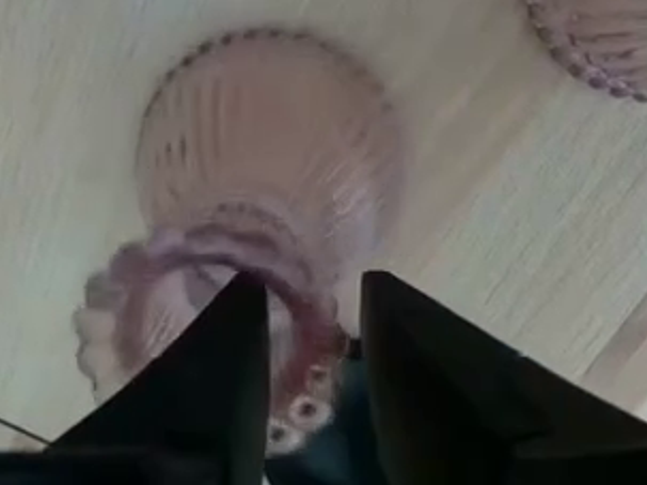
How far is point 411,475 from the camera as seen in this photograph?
9.0 cm

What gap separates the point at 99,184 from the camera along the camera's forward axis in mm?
187

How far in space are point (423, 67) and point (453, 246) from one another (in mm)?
50

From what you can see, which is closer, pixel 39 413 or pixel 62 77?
pixel 62 77

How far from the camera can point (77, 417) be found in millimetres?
220

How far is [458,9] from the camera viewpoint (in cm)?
17.2

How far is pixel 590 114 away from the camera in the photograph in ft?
0.594

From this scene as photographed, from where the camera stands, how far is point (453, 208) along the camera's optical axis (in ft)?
0.634

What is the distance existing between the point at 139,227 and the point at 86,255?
0.72 inches

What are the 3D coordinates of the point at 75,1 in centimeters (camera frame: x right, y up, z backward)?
(-6.2, 6.0, -16.6)

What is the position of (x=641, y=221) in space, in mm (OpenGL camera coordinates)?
(82, 6, -190)

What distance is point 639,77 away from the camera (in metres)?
0.166

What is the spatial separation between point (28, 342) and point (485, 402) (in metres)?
0.174

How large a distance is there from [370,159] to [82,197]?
79 mm

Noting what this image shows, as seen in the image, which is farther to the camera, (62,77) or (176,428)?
(62,77)

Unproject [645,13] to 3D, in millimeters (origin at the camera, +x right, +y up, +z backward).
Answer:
(66, 47, -148)

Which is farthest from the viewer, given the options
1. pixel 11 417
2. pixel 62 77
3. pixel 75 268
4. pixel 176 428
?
pixel 11 417

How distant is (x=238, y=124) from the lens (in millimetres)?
170

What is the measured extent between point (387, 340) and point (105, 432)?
0.043 meters

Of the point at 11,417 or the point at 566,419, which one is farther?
the point at 11,417

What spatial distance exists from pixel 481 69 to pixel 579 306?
72 millimetres

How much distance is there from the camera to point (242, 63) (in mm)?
170

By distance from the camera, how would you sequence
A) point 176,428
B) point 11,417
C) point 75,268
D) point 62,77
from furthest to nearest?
point 11,417 > point 75,268 > point 62,77 > point 176,428
